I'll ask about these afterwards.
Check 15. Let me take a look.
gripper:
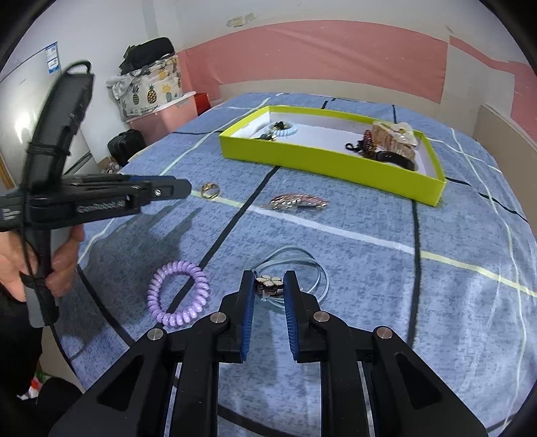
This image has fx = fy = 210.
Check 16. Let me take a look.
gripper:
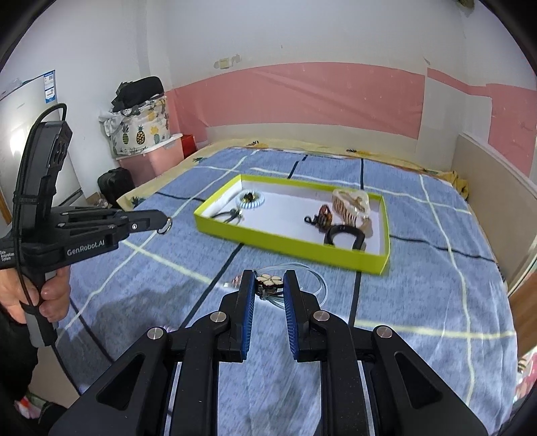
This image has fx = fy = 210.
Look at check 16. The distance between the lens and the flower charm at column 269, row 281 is 121 mm.
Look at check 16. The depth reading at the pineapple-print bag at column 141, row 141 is 1153 mm.
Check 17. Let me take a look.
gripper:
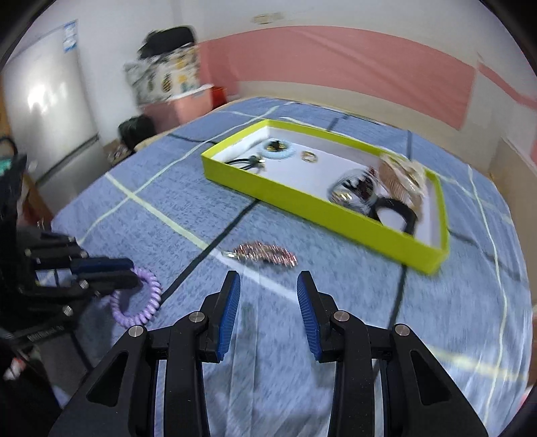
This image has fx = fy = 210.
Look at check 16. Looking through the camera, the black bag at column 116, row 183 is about 1208 mm away.
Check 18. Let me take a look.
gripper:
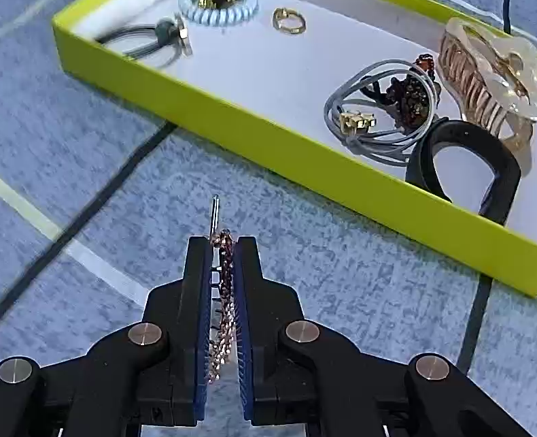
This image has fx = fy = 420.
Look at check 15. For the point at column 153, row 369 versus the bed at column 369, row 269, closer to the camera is the point at column 153, row 369.
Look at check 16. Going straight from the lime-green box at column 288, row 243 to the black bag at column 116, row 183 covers 1526 mm.
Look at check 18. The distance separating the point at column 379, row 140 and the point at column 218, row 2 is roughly 142 mm.
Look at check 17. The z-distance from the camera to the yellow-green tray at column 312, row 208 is 180 mm.
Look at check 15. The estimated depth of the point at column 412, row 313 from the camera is 108 mm.
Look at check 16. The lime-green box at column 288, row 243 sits 252 mm from the camera.
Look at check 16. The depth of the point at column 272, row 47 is 1056 mm.
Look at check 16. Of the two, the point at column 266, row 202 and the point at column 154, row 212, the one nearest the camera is the point at column 154, row 212.
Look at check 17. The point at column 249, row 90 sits 1481 mm from the camera.
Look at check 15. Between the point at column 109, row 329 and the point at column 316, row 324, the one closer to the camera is the point at column 316, row 324.
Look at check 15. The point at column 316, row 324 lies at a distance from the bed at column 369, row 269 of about 89 mm.
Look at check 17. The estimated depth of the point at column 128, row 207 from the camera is 220 mm.
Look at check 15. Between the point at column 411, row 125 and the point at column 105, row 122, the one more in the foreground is the point at column 411, row 125.
